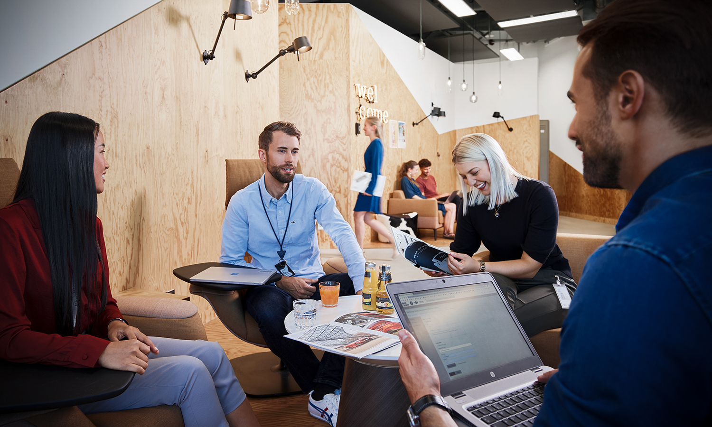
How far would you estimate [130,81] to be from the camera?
250 centimetres

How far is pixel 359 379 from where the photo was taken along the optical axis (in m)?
1.49

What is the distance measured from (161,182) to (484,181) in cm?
196

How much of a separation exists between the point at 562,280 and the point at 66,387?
6.49 feet

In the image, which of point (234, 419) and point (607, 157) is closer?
point (607, 157)

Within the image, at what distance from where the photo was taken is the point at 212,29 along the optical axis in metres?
3.33

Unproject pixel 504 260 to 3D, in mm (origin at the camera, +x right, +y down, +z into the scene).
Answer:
(759, 242, 2262)

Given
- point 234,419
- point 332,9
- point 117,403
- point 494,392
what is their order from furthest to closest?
point 332,9, point 234,419, point 117,403, point 494,392

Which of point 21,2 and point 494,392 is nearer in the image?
point 494,392

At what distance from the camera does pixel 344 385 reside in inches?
60.8

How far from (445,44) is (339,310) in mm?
9413

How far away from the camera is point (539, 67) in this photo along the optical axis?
34.6 feet

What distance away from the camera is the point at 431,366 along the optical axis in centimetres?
91

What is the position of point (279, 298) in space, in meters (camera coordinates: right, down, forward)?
(-0.35, 0.39, 2.04)

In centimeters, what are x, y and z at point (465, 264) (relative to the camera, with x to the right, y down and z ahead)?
(50, 23, 201)

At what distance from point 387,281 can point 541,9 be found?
23.1ft

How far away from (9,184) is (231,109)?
83.6 inches

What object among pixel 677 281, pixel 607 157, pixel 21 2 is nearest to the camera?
pixel 677 281

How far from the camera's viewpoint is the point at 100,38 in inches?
88.9

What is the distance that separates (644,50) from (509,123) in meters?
10.7

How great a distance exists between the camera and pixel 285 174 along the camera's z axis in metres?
2.49

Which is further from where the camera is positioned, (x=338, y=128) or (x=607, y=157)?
(x=338, y=128)

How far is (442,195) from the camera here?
8.23m
